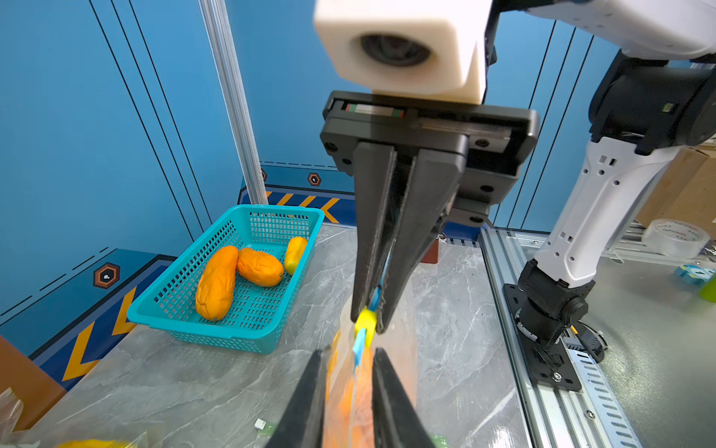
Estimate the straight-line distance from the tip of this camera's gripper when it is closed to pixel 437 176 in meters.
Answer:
0.081

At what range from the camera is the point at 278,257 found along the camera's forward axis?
25.90 inches

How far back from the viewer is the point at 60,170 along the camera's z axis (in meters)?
0.397

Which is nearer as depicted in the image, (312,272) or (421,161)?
(421,161)

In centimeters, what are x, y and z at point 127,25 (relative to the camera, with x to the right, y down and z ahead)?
(-41.5, -33.8, 46.4)

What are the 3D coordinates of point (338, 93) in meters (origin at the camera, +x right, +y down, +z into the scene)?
(-0.007, -0.065, 0.138)

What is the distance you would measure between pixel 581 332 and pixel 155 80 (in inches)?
37.91

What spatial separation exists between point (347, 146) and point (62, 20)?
1.843 ft

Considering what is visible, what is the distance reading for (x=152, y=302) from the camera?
0.442 meters

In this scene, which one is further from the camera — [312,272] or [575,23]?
[312,272]

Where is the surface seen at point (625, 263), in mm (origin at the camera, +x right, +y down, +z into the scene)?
(687, 102, 624)

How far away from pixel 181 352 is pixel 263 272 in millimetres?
191

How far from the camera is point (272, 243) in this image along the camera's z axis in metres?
0.702

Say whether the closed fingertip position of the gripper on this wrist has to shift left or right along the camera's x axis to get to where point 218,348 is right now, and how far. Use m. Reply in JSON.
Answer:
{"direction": "left", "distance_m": 0.246}

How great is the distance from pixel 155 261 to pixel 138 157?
0.215 meters

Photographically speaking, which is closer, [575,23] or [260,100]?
[575,23]

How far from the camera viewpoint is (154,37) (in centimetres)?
51.4

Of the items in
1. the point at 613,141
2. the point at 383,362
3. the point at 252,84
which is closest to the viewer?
the point at 383,362

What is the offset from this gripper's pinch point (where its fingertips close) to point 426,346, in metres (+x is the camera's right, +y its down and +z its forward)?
(0.138, 0.168, 0.364)

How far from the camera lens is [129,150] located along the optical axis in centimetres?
49.2

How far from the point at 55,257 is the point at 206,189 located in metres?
0.323

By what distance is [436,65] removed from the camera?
7.0 centimetres

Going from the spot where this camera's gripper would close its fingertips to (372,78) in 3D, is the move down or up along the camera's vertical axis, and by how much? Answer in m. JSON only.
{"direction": "up", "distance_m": 0.095}

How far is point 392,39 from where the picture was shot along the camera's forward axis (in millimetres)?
64

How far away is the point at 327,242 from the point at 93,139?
508mm

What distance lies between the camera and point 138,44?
48.5 centimetres

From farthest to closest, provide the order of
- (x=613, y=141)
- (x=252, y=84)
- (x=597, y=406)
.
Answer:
(x=252, y=84), (x=597, y=406), (x=613, y=141)
